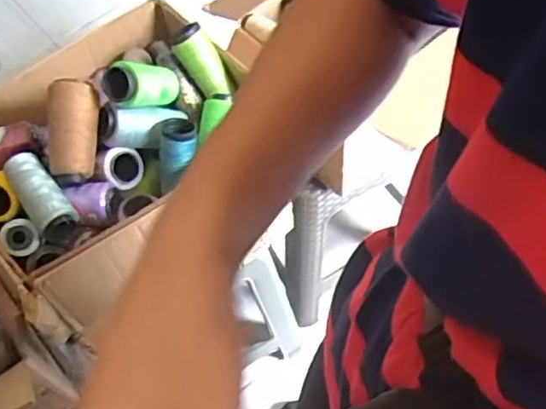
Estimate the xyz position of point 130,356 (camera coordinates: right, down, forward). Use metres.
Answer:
(-0.048, 0.052, 0.205)

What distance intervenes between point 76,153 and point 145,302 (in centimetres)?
55.0

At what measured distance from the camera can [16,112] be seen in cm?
83.4

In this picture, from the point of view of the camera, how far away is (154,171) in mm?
809

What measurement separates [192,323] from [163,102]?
2.004ft

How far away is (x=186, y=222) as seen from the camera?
235mm

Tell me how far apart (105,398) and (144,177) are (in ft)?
2.036

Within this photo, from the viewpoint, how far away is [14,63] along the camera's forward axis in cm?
183.5

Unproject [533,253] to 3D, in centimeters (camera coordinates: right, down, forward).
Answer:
(10.7, 2.1, 25.7)

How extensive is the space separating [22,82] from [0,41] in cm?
114.9

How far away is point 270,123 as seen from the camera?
0.291m

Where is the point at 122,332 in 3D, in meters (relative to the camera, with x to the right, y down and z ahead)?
(-0.051, 0.044, 0.208)

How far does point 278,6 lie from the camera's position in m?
0.962

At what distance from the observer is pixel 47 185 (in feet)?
2.358

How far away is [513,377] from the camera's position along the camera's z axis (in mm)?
292

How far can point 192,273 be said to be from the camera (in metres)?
0.219

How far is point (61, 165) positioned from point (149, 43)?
10.14 inches

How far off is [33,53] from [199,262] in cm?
184.5
